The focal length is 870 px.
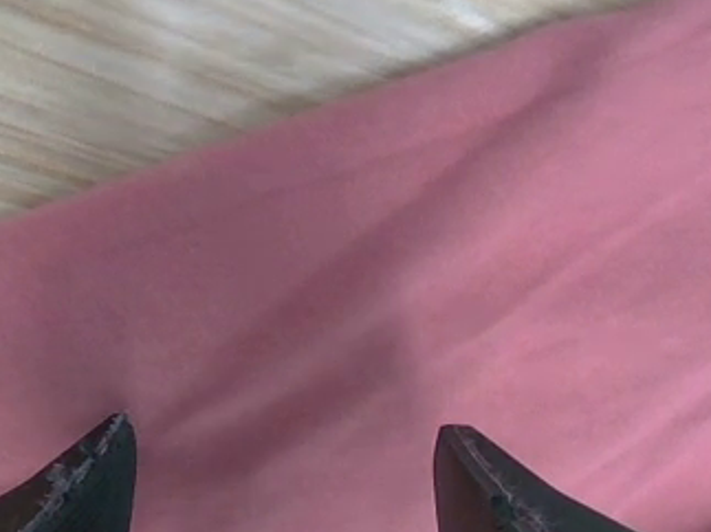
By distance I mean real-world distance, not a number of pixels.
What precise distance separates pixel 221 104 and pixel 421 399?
7.0cm

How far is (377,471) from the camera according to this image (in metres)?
0.174

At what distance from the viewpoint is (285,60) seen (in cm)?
14.5

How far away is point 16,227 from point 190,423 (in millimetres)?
47

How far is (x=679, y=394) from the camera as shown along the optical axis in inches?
7.58

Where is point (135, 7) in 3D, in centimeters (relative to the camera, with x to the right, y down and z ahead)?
(-3.4, -4.0, 13.6)

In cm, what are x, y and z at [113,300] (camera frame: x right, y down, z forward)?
(-4.2, 0.6, 14.7)

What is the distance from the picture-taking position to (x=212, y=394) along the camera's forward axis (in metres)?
0.158

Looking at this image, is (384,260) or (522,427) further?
(522,427)

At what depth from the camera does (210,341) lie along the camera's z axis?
15.5 cm

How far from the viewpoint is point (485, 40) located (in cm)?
15.6

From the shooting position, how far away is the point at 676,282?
183mm

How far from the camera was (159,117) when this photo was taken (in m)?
0.141

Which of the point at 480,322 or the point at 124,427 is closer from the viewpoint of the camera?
the point at 124,427

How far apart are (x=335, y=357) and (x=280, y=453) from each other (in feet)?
0.073

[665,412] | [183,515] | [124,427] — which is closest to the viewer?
[124,427]

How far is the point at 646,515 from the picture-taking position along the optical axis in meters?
0.200

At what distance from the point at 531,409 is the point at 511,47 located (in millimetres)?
73

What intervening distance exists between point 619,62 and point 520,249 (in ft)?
0.126

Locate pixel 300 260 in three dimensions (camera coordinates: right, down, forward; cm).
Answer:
(-1.0, -0.1, 15.6)

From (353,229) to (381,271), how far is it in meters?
0.010

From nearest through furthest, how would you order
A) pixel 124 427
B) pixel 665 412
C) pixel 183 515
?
pixel 124 427
pixel 183 515
pixel 665 412

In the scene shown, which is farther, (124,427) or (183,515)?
(183,515)
